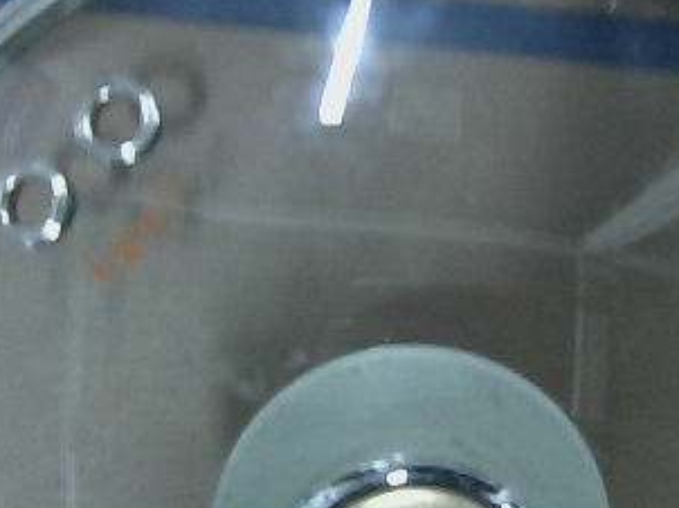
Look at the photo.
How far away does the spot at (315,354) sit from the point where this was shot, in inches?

8.5

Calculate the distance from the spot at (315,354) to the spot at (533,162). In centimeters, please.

5.9

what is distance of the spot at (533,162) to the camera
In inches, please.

8.2

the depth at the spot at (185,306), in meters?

0.215

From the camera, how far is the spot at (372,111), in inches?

8.2

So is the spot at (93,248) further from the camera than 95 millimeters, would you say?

yes

